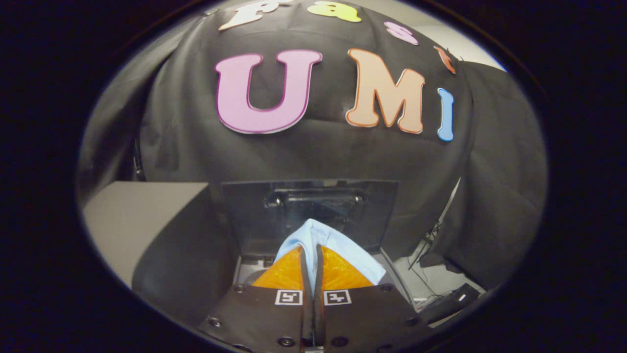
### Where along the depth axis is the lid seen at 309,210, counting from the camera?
29.6 cm

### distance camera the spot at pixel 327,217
31.1 cm

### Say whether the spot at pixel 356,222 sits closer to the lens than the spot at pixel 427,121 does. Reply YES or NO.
YES

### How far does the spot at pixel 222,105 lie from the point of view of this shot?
35.9 cm

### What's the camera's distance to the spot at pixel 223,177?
45.9 cm

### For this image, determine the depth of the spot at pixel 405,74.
36.7 cm

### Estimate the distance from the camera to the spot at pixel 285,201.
28.2 cm

